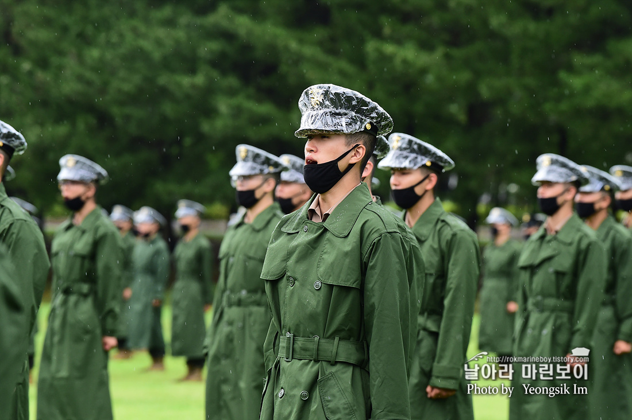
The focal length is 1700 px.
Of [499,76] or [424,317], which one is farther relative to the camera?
[499,76]

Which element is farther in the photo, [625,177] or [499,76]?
[499,76]

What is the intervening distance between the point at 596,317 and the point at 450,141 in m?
35.9

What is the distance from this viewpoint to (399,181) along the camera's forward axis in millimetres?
13305

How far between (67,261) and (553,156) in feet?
16.0

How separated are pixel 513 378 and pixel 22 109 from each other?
1598 inches

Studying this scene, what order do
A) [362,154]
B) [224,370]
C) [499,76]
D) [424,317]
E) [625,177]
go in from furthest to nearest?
[499,76]
[625,177]
[224,370]
[424,317]
[362,154]

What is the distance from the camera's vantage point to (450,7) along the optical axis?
4969cm

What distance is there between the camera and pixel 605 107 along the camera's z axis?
45.1 m

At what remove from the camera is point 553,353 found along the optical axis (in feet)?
48.2

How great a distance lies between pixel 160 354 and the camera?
101 ft

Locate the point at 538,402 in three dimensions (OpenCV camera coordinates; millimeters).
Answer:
(1908, 1652, 14586)

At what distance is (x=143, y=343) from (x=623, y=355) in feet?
50.5

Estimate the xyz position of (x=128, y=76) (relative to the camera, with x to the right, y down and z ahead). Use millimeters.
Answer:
(-5941, -4249, 53906)

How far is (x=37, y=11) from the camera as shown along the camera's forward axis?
55.8m

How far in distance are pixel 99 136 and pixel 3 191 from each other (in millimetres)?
44840

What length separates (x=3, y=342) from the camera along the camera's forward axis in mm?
5816

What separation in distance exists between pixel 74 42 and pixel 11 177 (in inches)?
1658

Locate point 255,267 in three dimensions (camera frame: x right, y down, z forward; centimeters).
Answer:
(-56, 53, 1574)

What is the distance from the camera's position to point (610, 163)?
48.4 m

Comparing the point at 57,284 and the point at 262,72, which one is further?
the point at 262,72

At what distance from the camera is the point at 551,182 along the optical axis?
51.8 ft

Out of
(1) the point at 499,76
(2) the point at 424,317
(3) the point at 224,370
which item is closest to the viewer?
(2) the point at 424,317
